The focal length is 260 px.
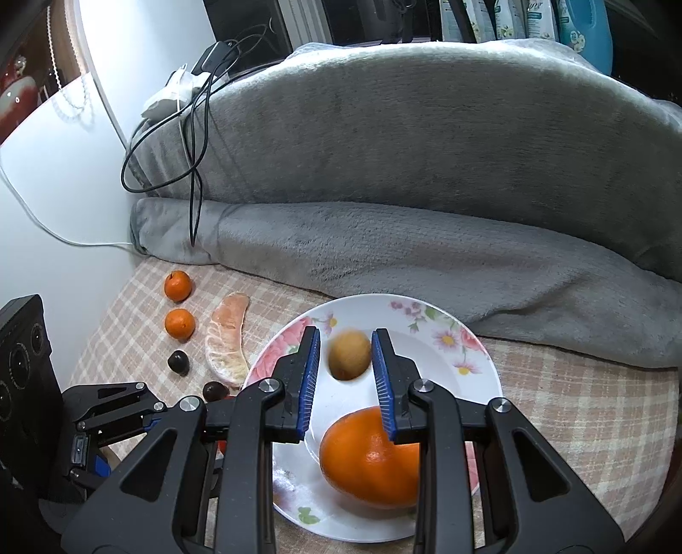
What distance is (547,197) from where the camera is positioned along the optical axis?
13.8cm

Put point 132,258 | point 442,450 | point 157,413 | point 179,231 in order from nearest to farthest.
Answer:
1. point 442,450
2. point 157,413
3. point 179,231
4. point 132,258

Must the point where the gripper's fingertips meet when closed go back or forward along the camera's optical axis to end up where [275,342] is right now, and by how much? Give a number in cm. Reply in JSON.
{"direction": "forward", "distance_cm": 6.3}

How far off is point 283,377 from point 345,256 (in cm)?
14.2

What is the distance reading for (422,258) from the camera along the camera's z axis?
0.634ft

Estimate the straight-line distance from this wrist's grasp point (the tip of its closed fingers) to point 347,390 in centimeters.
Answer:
7.5

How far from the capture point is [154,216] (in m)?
0.358

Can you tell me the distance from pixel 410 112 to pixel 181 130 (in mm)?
258

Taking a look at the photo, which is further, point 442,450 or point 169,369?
point 169,369

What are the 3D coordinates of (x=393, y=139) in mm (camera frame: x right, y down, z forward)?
(35, -91, 165)

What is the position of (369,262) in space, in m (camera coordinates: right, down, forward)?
(0.021, -0.006, 0.212)

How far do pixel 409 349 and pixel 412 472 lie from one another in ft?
0.332

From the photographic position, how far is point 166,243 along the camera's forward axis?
0.353 meters

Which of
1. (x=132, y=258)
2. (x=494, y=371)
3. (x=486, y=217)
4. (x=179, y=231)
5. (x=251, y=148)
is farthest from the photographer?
(x=132, y=258)

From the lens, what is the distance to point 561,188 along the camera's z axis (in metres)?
0.126

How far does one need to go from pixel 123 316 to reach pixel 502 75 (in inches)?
20.43

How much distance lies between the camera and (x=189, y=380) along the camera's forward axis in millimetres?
218

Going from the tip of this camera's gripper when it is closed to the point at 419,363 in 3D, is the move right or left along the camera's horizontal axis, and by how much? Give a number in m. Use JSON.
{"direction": "right", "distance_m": 0.054}

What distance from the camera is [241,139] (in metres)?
0.218

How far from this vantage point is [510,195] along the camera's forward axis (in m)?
0.153

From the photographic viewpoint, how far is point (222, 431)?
0.062m

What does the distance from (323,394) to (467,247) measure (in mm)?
152

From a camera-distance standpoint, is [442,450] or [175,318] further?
[175,318]

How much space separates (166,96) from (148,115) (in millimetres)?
89

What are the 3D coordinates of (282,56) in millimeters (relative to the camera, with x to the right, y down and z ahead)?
(-210, -745, 682)

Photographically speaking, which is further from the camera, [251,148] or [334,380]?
[251,148]

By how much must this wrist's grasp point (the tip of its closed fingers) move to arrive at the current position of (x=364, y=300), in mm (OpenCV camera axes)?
(15, -13, 71)
